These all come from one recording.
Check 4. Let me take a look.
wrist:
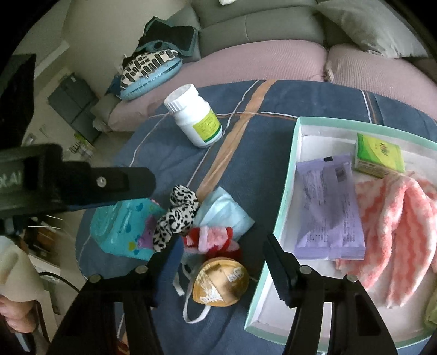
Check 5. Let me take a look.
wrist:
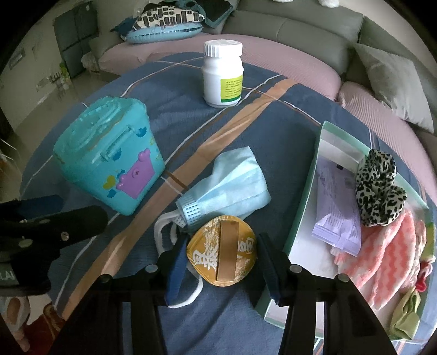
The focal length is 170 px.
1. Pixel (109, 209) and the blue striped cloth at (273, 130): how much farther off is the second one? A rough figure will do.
5 cm
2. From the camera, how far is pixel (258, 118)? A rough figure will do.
21 cm
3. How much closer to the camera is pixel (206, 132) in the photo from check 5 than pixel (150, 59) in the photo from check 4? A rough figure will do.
49 cm
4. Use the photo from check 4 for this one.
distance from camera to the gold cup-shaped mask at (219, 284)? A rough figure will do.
12 cm
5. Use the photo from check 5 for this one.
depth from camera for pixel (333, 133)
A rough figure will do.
18 cm
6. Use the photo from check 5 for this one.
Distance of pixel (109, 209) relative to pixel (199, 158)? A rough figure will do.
11 cm
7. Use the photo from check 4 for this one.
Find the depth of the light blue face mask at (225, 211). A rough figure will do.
16 cm
